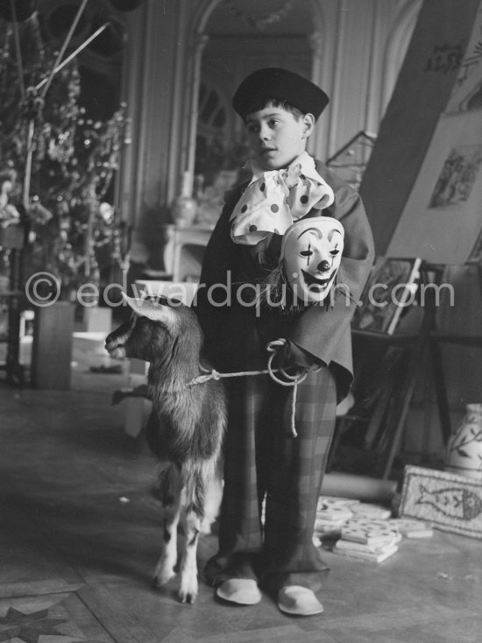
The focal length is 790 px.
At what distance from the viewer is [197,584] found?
2254mm

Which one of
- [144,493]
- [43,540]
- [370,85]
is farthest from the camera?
[370,85]

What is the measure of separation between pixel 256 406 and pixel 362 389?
1571mm

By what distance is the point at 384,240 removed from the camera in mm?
4023

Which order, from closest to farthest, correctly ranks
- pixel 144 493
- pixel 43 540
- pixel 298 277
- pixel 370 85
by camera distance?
pixel 298 277, pixel 43 540, pixel 144 493, pixel 370 85

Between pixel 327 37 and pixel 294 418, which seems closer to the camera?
pixel 294 418

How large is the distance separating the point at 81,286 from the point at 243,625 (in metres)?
6.08

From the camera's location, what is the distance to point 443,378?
354cm

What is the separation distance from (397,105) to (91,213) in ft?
14.4

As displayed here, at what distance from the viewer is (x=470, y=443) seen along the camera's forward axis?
10.2ft

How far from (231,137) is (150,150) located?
1146 mm

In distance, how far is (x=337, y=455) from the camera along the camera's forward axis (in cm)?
369

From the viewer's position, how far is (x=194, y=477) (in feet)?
7.12

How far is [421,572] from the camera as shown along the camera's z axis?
257 centimetres

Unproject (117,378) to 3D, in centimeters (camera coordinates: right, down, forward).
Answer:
(-97, 44, 618)

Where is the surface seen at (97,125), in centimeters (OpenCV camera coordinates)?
(-147, -201, 808)

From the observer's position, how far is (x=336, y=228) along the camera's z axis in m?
2.04

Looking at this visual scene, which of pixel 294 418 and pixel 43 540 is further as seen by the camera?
pixel 43 540

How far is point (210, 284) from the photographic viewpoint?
234 centimetres

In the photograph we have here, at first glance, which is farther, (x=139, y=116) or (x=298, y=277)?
(x=139, y=116)

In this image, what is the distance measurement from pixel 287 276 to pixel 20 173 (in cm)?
609

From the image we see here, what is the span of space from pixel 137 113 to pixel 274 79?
7546 mm

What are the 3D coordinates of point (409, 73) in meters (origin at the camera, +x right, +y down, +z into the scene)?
(0.92, -1.35, 4.29)
